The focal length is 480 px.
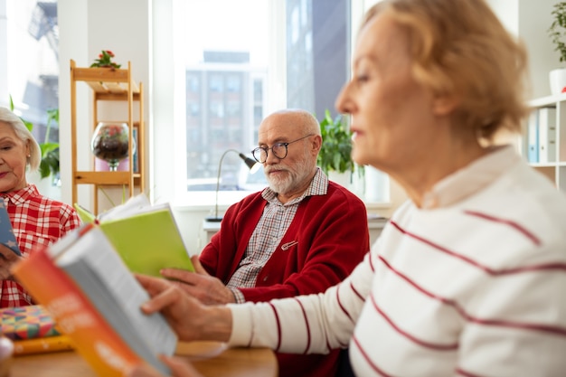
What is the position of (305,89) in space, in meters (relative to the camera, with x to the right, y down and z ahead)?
(0.20, -0.87, 4.22)

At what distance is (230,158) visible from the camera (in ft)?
13.6

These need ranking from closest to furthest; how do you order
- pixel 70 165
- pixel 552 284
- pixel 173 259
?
pixel 552 284 < pixel 173 259 < pixel 70 165

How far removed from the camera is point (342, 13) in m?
4.29

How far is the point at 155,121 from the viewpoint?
3719 mm

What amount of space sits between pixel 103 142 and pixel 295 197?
1402 millimetres

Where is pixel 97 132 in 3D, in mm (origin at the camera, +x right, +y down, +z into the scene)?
(-1091, -329, 2816)

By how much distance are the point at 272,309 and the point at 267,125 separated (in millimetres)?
1132

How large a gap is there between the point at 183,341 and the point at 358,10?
3865mm

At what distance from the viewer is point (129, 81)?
9.07 feet

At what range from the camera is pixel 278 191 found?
197 cm

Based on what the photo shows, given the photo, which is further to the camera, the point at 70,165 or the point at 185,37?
the point at 185,37

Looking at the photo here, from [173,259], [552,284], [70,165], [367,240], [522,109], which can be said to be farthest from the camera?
[70,165]

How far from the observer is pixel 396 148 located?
83cm

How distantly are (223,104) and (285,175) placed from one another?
7.74ft

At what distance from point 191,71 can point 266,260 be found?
2.69m

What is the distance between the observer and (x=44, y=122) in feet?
12.3

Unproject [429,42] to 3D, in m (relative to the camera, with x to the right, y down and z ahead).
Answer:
(0.24, -0.24, 0.78)

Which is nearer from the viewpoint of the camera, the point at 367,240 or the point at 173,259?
the point at 173,259

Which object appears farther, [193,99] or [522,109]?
[193,99]

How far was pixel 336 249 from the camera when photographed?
1.56m

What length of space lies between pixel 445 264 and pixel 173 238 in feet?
1.89

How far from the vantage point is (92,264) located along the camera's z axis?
0.63 meters
